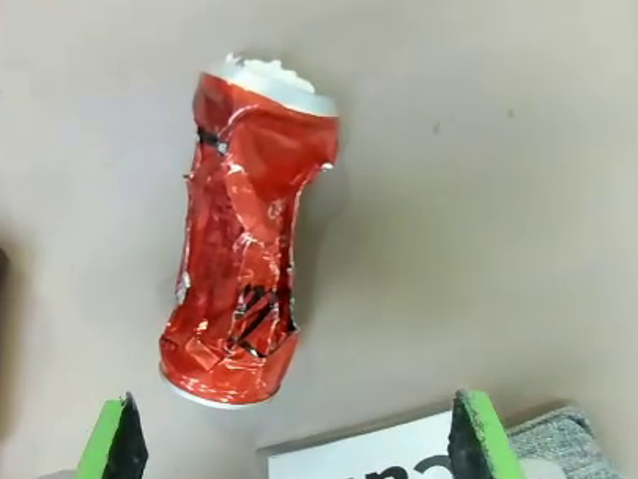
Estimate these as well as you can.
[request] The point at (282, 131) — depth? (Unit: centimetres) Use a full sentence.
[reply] The estimated depth of the point at (282, 131) from the camera is 19.6 cm.
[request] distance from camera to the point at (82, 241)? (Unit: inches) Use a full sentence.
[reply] In this image, the depth of the point at (82, 241) is roughly 9.7 in.
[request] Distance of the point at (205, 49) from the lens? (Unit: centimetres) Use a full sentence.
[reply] The point at (205, 49) lies at roughly 22.9 cm from the camera.
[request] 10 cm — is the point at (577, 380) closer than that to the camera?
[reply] No
